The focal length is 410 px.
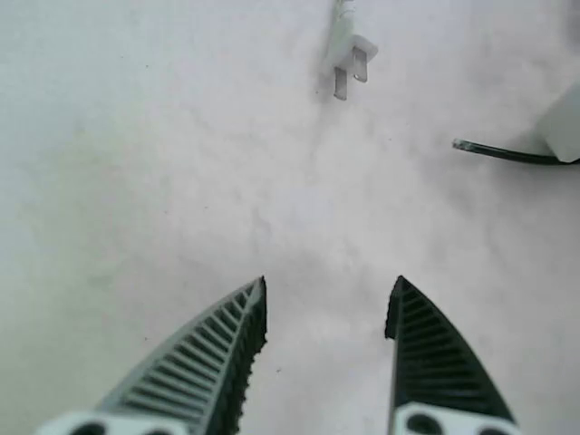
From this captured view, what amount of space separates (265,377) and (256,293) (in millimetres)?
60

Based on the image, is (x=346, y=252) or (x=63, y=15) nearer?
(x=346, y=252)

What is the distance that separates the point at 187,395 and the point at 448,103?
0.14 metres

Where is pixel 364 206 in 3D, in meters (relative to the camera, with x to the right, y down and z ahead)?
(0.029, -0.006, 0.161)

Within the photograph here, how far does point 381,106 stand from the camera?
165 millimetres

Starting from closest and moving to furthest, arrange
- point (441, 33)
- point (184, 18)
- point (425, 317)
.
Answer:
1. point (425, 317)
2. point (441, 33)
3. point (184, 18)

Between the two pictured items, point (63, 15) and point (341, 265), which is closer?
point (341, 265)

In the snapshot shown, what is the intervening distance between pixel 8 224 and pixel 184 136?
9.2 cm

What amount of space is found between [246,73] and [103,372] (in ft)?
0.46

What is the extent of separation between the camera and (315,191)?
166 mm

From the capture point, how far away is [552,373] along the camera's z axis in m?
0.14

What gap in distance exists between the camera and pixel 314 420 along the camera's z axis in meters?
0.15

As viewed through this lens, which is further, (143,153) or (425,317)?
(143,153)

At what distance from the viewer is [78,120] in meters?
0.19

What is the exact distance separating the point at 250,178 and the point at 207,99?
41mm

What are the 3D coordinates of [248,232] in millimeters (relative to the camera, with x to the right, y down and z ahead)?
(-18, 4, 168)

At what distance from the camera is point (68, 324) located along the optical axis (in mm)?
177

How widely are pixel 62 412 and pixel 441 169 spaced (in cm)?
18.4

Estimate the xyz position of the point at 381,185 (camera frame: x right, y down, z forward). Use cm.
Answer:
(3.5, -1.5, 16.1)

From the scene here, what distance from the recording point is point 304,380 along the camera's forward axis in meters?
0.16

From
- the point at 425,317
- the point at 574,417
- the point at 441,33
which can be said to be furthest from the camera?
the point at 441,33

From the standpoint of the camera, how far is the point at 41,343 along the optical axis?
0.18 metres

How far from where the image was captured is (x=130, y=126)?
185 millimetres
